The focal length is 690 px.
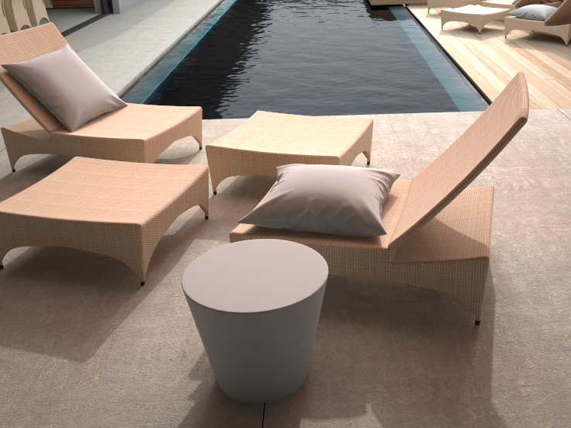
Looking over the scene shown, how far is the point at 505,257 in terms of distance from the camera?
10.1 feet

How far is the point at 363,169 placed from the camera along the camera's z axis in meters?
2.95

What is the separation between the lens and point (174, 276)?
3.09 m

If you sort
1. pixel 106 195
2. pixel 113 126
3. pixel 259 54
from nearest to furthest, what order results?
pixel 106 195
pixel 113 126
pixel 259 54

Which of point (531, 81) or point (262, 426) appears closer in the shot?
point (262, 426)

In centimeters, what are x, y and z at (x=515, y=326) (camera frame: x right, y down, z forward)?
(87, 42, 260)

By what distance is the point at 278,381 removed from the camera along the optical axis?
2.26 meters

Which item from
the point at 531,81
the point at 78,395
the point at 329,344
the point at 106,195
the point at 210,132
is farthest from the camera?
the point at 531,81

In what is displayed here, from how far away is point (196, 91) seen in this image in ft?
24.0

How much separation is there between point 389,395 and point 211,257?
0.74 meters

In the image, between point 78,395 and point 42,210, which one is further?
point 42,210

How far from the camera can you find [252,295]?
2154 mm

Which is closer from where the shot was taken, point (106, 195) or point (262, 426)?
point (262, 426)

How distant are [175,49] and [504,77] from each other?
4.63 metres

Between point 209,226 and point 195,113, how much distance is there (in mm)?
1160

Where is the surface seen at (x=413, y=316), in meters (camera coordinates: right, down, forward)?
(0.50, 0.40, 2.69)

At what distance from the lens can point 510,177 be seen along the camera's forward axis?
3909 millimetres

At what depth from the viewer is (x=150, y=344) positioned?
2.64 m

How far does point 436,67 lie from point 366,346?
595 centimetres

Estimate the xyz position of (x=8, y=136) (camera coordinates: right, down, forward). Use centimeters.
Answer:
(-169, -48, 428)

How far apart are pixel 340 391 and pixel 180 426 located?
518 millimetres

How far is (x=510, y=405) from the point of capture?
2.22m

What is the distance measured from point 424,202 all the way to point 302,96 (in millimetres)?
4387
